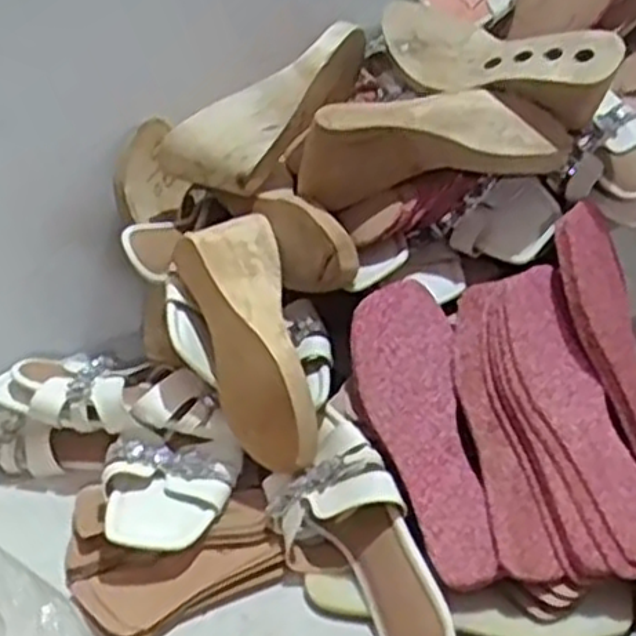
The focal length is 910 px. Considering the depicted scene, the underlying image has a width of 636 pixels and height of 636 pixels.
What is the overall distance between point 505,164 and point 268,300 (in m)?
0.225

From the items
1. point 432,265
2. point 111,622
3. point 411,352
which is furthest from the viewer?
point 432,265

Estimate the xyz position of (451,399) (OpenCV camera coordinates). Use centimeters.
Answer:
(10.5, 6.4, 71.3)

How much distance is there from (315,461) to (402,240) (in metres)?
0.204

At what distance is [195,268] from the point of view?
0.736m

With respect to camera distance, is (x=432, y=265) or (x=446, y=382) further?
(x=432, y=265)

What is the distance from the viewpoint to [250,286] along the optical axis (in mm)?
727

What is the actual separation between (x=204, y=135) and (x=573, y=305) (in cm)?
33.8

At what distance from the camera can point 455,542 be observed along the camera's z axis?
26.39 inches

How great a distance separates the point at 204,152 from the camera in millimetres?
770

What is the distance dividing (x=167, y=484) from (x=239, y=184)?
254 millimetres

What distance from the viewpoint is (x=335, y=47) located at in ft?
2.579

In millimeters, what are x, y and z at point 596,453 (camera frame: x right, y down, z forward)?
(211, 102, 685)

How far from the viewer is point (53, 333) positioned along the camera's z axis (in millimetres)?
946

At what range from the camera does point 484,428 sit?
70.4 cm

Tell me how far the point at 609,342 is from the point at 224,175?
34.5 centimetres

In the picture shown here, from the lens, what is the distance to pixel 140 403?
751 mm

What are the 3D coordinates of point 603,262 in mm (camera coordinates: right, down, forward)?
(237, -46, 743)

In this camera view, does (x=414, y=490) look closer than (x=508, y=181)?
Yes

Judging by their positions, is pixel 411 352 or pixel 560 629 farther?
pixel 411 352

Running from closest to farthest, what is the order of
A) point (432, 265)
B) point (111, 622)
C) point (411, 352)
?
point (111, 622), point (411, 352), point (432, 265)

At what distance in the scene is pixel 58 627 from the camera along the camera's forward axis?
501mm

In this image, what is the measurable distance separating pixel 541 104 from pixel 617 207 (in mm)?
104
